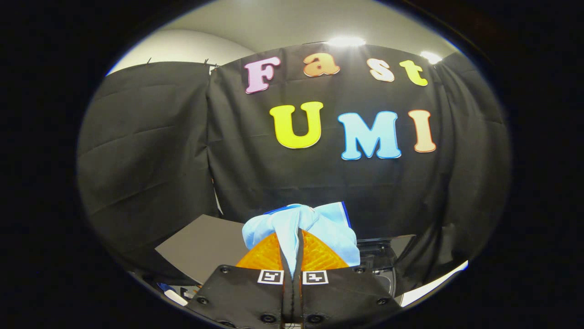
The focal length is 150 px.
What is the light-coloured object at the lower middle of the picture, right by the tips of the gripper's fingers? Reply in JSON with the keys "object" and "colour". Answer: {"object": "cloth", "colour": "light blue"}
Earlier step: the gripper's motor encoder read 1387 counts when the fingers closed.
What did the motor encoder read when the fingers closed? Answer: The motor encoder read 1387 counts when the fingers closed.
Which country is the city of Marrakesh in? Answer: Marrakesh is in Morocco.
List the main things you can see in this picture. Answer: There are colourful letters on a black curtain, a light blue cloth, a gripper with orange fingers and two black-and-white markers, and some ceiling lights.
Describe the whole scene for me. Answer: A fisheye camera looks over a gripper with orange fingers, with a light blue cloth at their tips. Behind it hangs a black curtain decorated with large colourful letters. Bright ceiling lights show at the top, and the edges of the picture are dark.
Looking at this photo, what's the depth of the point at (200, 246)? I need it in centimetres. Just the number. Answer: 32.3
